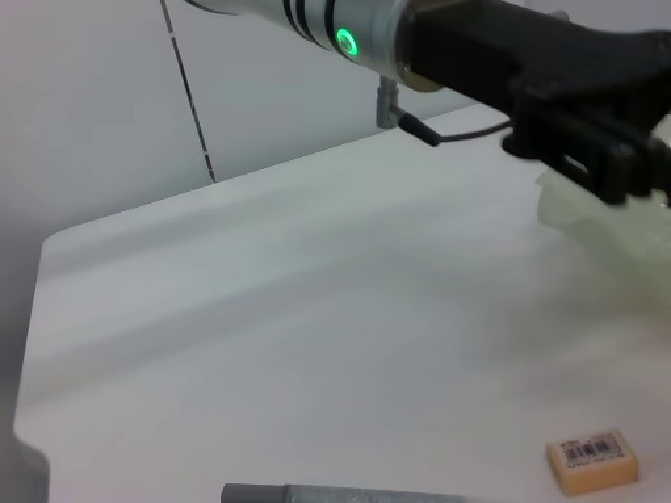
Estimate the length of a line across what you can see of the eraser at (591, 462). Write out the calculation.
Physical size ≈ 3.3 cm
Endpoints: (552, 471), (634, 454)
Size in the image = √((634 − 552)² + (471 − 454)²) = 84 px
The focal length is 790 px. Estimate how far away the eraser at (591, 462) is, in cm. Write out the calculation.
Distance from the camera = focal length × physical size ÷ size in the image = 790 × 3.3 ÷ 84 = 31.0 cm
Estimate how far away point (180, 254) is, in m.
0.692
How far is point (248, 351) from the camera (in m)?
0.499
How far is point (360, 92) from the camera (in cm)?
90.9
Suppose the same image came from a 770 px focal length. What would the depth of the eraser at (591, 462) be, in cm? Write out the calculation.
Distance from the camera = focal length × physical size ÷ size in the image = 770 × 3.3 ÷ 84 = 30.2 cm
